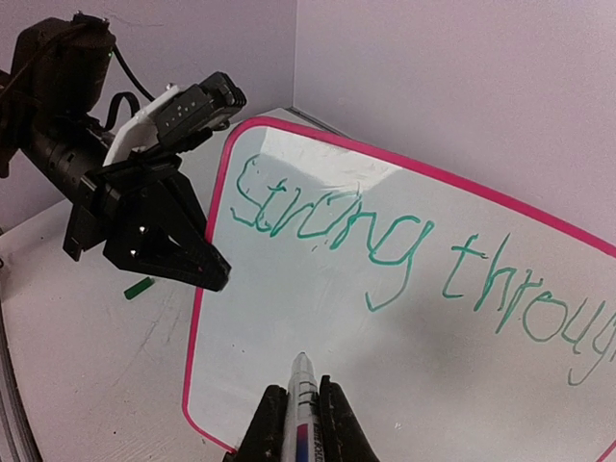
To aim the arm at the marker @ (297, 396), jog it 3 millimeters left and 9 millimeters up.
